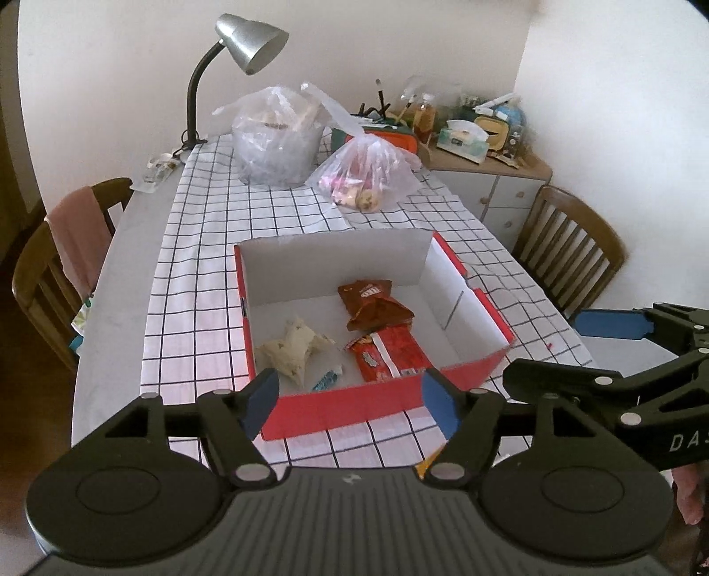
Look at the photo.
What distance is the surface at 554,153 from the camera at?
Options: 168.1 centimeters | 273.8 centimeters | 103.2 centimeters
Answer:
103.2 centimeters
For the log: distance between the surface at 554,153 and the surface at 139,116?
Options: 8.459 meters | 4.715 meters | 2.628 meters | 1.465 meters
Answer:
1.465 meters
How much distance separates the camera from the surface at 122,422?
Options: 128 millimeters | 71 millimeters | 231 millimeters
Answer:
71 millimeters
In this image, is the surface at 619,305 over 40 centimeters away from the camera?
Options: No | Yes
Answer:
Yes
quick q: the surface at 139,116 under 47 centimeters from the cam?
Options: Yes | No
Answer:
No
